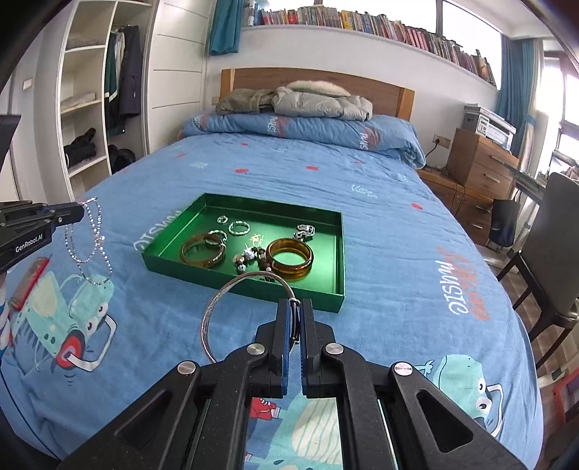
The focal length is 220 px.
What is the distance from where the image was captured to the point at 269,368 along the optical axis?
2.67 inches

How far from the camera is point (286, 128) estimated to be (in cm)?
116.6

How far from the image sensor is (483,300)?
0.31 metres

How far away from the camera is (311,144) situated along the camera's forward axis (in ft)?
3.72

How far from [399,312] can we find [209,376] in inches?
11.50

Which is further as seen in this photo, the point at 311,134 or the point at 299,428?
the point at 311,134

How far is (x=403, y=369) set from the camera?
57mm

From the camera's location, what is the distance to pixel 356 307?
0.29m

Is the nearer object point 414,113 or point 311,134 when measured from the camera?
point 311,134

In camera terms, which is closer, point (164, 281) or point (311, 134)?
point (164, 281)

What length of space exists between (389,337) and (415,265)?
184 millimetres

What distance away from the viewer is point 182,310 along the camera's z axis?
10.06 inches

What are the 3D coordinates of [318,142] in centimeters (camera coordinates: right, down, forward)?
(13.3, -59.0, 117.0)

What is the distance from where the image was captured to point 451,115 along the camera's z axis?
4.150 ft

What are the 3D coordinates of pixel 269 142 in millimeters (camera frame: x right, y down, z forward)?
(-131, -544, 1074)

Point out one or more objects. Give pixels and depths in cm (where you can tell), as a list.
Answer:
- bead bracelet [253,257]
- green tray [170,262]: 27.8 cm
- thin silver hoop bangle [217,307]
- wooden dresser [481,163]
- necklace [91,250]

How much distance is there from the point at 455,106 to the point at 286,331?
210.7 cm

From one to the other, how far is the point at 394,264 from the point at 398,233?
12.7 cm
